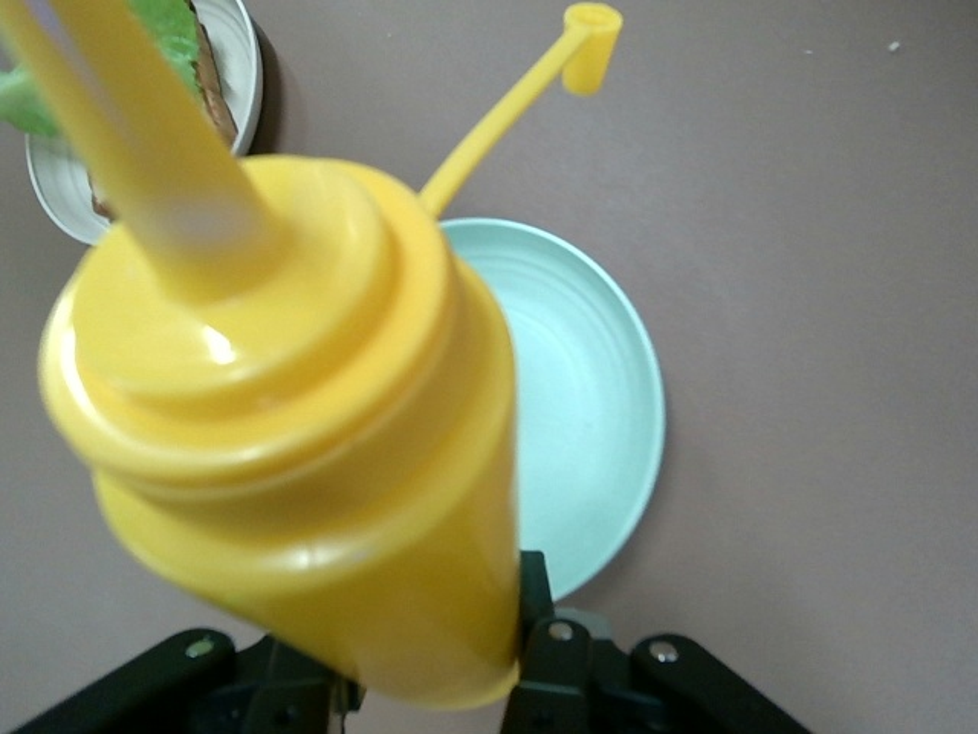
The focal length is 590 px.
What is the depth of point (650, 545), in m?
0.287
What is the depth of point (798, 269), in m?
0.277
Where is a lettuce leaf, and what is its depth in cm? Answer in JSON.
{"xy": [25, 110], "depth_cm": 38.9}
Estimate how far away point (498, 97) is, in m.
0.333
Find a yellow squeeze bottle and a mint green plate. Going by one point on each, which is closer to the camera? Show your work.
Yellow squeeze bottle: pixel (277, 363), depth ≈ 5.1 cm
Mint green plate: pixel (592, 401), depth ≈ 29.6 cm
Depths: 5.1 < 29.6
Closer to the camera: yellow squeeze bottle
